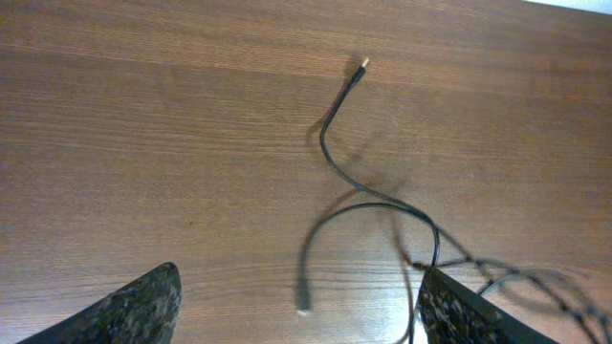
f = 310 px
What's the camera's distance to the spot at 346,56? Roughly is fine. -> That's 41 centimeters.
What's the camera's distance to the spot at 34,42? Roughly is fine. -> That's 33 centimeters.
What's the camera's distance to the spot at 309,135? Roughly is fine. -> That's 39 centimeters.
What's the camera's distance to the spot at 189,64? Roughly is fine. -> That's 37 centimeters.
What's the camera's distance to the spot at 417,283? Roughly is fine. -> That's 42 centimeters.
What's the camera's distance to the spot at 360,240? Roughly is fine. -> That's 40 centimeters.
